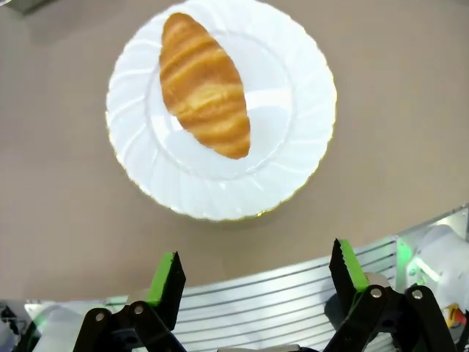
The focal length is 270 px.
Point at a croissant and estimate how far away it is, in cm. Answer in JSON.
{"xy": [204, 84], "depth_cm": 20.4}
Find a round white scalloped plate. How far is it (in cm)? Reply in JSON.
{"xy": [293, 147], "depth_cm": 25.5}
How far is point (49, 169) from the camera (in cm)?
25.0
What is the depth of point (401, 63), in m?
0.26
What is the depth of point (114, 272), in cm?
28.0
